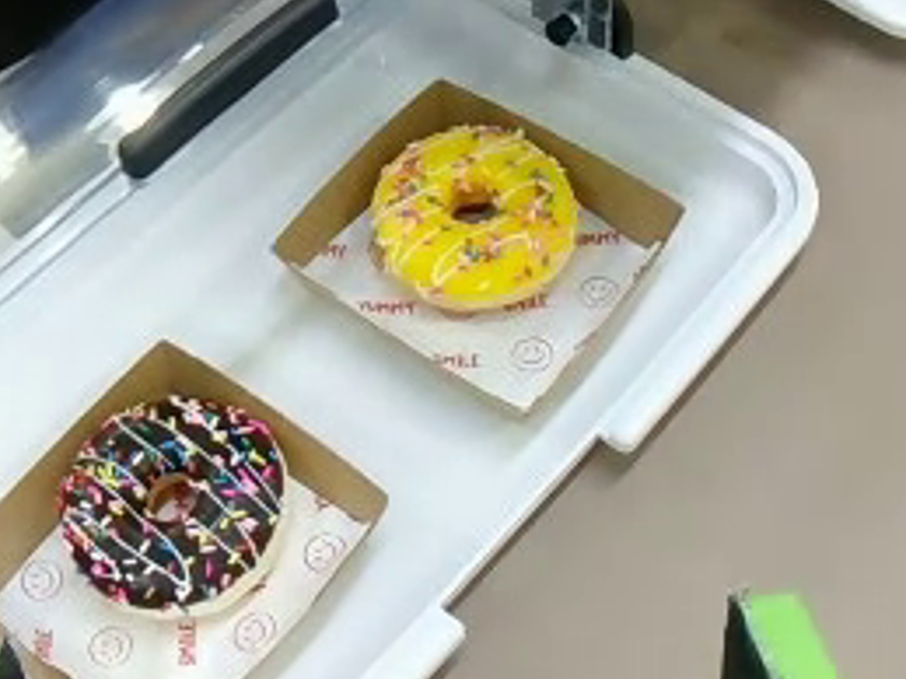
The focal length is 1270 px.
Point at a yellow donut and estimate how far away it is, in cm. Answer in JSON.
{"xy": [477, 218], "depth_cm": 57.5}
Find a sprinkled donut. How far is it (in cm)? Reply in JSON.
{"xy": [173, 498], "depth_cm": 49.6}
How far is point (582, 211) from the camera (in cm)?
58.1
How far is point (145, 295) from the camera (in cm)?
59.4
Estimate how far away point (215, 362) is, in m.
0.568
